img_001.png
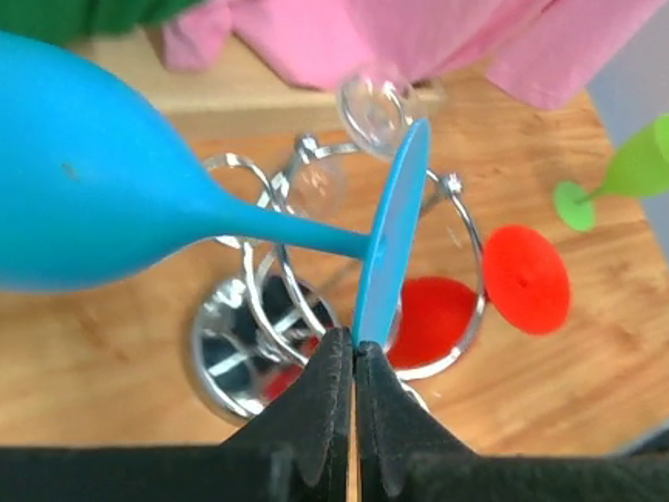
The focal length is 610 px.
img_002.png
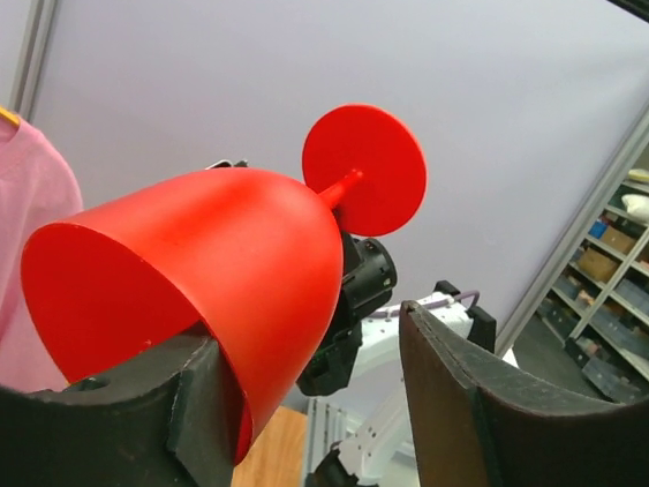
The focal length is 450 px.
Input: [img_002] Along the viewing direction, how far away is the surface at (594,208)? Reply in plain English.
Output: Roughly 831 millimeters.
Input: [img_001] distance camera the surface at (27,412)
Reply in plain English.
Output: Its depth is about 446 millimeters.
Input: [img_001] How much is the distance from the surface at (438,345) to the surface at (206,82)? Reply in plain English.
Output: About 362 millimeters, straight-line.
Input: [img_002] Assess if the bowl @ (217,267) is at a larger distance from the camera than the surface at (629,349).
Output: No.
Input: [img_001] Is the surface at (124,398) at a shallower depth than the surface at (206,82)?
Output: Yes.
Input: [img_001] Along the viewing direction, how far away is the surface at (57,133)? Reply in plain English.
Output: Approximately 152 millimeters.
